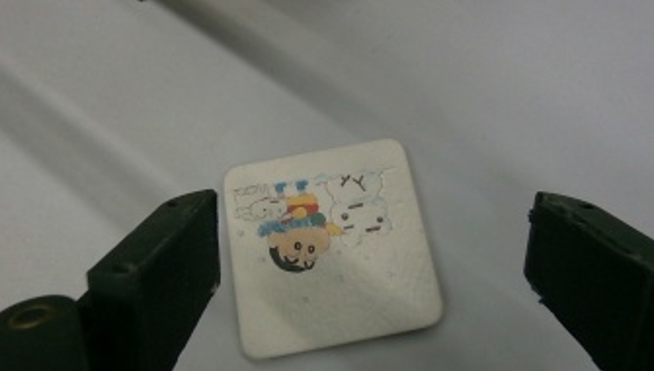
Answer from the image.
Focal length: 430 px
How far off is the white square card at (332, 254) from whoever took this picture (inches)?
I'd say 5.0 inches.
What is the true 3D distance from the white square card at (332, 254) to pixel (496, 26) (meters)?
The distance is about 0.099 meters.
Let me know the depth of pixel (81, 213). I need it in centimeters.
It's about 13.7 centimeters away.
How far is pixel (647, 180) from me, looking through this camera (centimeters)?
Depth: 13.0 centimeters.
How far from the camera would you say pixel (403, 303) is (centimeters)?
Its depth is about 12.0 centimeters.
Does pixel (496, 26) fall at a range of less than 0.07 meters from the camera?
No.
